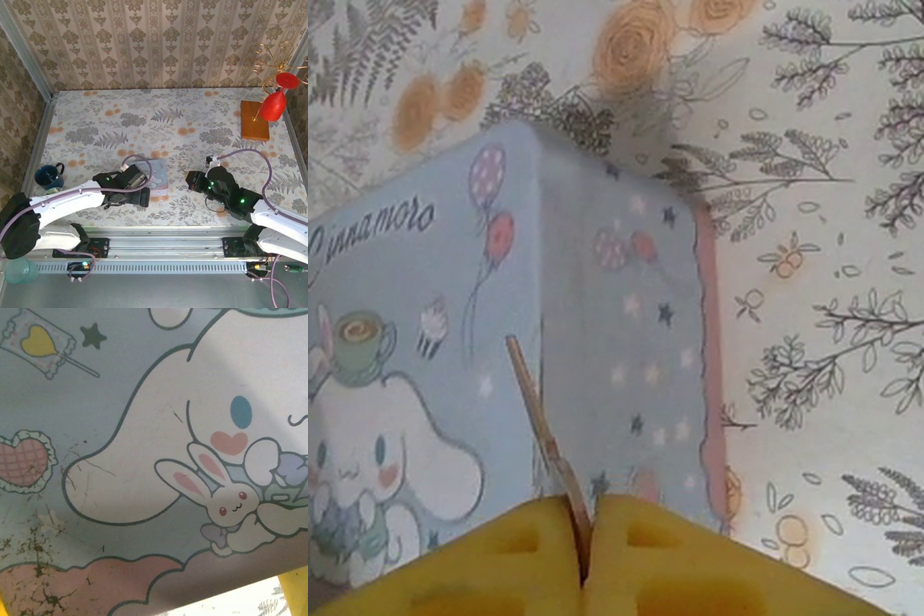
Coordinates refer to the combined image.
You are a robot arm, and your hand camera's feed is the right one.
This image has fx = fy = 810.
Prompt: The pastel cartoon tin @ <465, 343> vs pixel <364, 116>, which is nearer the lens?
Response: The pastel cartoon tin @ <465, 343>.

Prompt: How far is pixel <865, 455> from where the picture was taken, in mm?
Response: 208 millimetres.

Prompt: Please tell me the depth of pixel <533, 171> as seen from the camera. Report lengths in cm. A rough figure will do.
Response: 19 centimetres.

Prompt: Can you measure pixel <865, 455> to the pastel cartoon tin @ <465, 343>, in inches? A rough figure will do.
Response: 4 inches.

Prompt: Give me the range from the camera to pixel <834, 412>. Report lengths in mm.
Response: 216 millimetres.

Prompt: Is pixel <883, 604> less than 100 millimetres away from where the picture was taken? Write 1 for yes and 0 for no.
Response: 0

